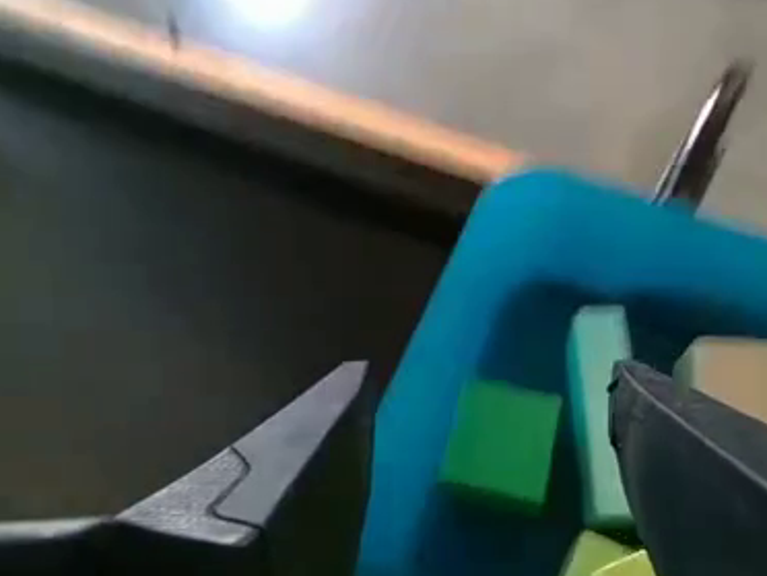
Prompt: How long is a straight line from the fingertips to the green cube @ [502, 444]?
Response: The green cube @ [502, 444] is 9.0 centimeters away.

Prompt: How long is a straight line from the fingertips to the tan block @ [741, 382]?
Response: The tan block @ [741, 382] is 11.3 centimeters away.

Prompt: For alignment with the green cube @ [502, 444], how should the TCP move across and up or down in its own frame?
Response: Go 0.8 centimeters to the right and 5.9 centimeters down.

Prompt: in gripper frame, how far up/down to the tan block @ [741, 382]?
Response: In the tool frame, the vertical correction needed to align with the tan block @ [741, 382] is 4.1 centimeters down.

